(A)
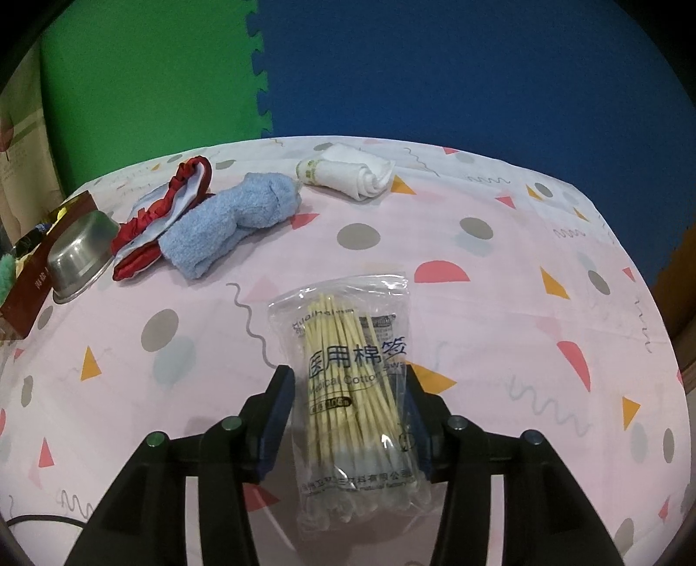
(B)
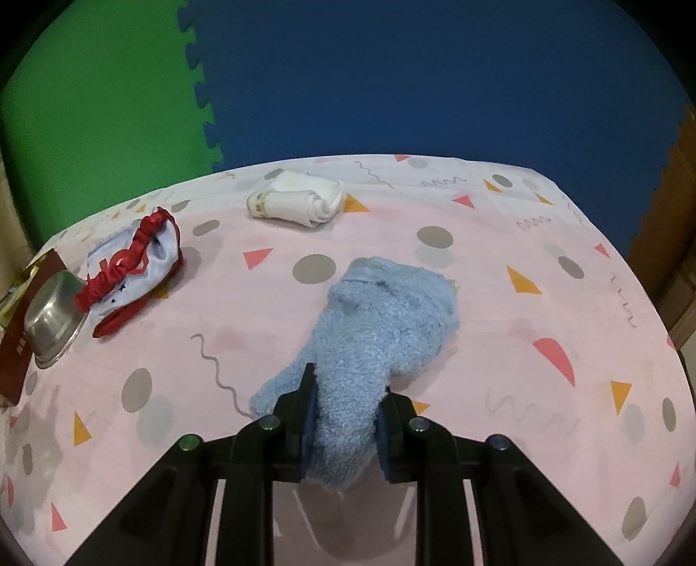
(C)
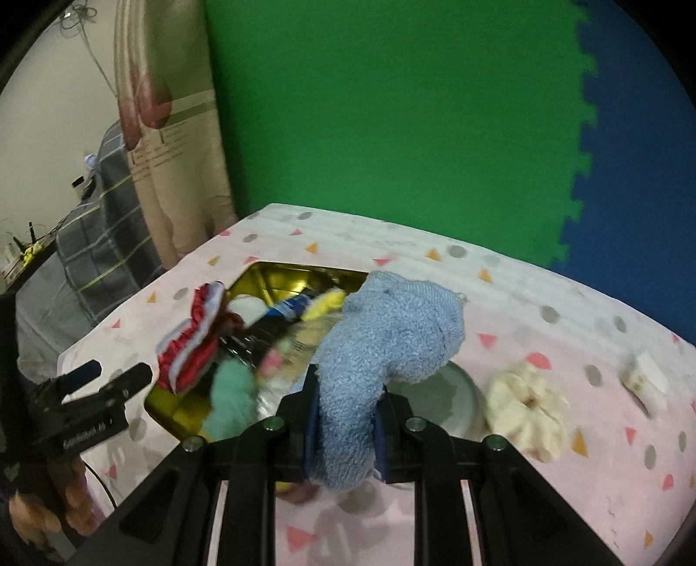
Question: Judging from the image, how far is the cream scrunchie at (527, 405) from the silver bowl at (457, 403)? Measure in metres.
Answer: Approximately 0.081 metres.

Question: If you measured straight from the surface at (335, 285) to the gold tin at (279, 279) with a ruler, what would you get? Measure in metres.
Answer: Approximately 0.081 metres.

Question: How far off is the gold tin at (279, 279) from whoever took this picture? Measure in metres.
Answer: Approximately 0.343 metres.

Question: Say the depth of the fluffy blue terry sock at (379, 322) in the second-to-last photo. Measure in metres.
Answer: Approximately 0.104 metres.

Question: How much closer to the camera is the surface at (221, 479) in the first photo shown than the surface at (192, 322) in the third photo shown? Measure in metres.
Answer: 0.181 metres.

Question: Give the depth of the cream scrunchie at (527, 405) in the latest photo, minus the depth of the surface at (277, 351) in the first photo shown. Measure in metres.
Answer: 0.052 metres.

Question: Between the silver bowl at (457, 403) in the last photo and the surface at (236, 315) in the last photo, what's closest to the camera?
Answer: The silver bowl at (457, 403) in the last photo.

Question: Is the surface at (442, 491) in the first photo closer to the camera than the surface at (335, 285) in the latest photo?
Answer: Yep.

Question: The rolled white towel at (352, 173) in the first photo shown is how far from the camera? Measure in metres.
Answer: Approximately 0.210 metres.

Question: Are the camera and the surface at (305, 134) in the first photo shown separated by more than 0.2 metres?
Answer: Yep.

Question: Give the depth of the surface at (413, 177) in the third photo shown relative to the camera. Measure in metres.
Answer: Approximately 0.399 metres.

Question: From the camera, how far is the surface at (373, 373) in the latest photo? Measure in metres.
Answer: Approximately 0.098 metres.

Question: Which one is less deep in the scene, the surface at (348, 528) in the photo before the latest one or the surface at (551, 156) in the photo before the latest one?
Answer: The surface at (348, 528) in the photo before the latest one.

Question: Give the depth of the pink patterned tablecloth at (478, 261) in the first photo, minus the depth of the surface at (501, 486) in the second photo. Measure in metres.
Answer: 0.128 metres.

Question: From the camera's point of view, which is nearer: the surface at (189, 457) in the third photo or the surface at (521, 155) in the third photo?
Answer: The surface at (189, 457) in the third photo.

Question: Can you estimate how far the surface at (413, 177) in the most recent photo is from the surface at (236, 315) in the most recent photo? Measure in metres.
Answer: Approximately 0.343 metres.

